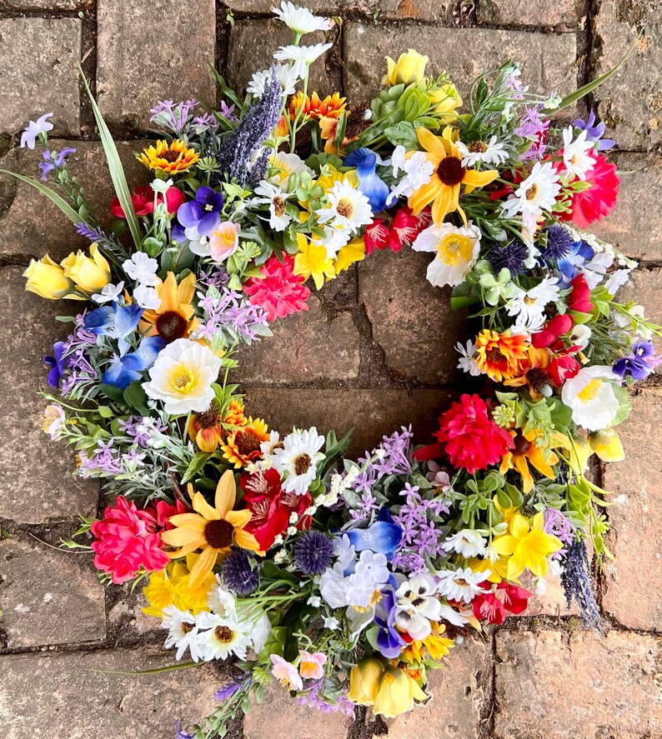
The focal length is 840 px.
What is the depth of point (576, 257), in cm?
70.1
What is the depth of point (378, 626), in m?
0.676
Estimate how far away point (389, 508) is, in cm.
69.8
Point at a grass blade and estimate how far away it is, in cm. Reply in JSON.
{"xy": [115, 167], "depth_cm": 64.2}
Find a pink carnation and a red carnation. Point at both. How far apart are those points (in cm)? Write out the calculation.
Pink carnation: at (127, 541), depth: about 62.1 cm
Red carnation: at (472, 435), depth: about 66.1 cm
Offset in the image plane: about 27.3 cm
Depth offset = 66.1 - 62.1 = 4.0 cm
Straight-line distance = sqrt(offset in the image plane^2 + depth offset^2) = sqrt(27.3^2 + 4.0^2) = 27.6 cm
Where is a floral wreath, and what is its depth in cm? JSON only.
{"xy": [297, 495], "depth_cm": 65.6}
